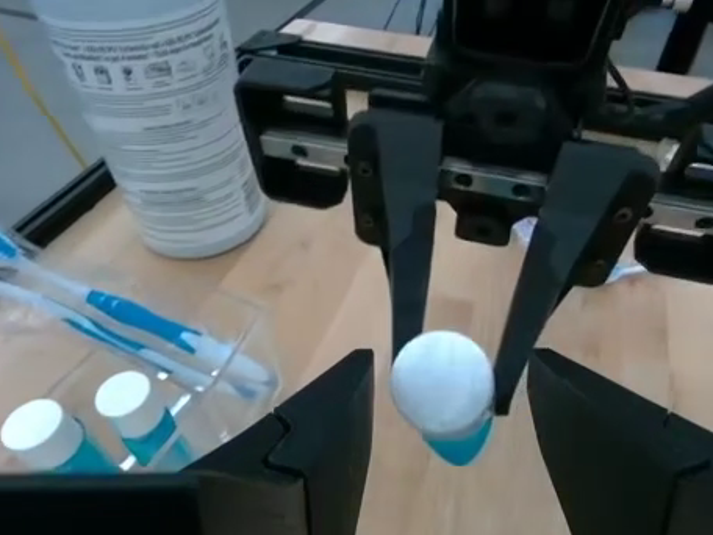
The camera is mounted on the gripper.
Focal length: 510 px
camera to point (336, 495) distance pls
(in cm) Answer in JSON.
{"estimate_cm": 7.4}
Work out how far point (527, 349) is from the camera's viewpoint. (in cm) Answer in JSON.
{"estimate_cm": 12.4}
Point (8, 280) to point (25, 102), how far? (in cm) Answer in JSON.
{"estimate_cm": 265.4}
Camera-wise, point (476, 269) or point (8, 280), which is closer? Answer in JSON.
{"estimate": "point (8, 280)"}
